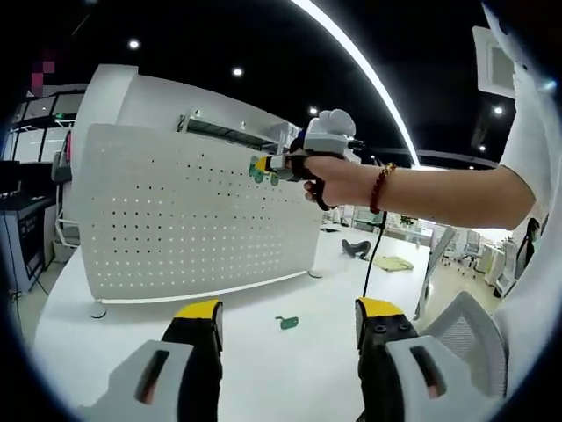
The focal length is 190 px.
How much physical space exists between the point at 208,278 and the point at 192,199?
0.636 ft

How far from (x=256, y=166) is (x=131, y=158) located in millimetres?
253

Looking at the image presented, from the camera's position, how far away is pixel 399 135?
3744 millimetres

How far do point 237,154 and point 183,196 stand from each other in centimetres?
15.4

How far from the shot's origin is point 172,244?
0.336 meters

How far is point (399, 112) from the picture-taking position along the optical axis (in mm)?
2232

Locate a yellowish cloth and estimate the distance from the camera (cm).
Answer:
[392, 261], 86.8 cm

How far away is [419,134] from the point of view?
320.8 cm

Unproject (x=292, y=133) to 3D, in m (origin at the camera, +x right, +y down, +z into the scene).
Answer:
(0.127, -1.435, 3.039)

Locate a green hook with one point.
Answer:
(258, 177)

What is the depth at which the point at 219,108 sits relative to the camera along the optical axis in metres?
2.533

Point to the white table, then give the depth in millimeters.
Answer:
[263, 370], 219 millimeters

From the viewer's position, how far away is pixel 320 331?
0.342 meters

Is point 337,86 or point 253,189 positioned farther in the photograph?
point 337,86

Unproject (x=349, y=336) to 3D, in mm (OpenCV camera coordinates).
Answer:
(137, 261, 323)

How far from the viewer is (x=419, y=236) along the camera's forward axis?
2.711m

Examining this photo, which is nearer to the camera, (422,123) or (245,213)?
(245,213)

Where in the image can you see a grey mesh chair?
(465, 330)

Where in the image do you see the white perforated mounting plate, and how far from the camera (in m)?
(184, 219), 0.348 m

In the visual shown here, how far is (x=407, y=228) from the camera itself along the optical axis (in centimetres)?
325.7

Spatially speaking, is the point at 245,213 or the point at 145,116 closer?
the point at 245,213

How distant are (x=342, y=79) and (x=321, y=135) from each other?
3.013m
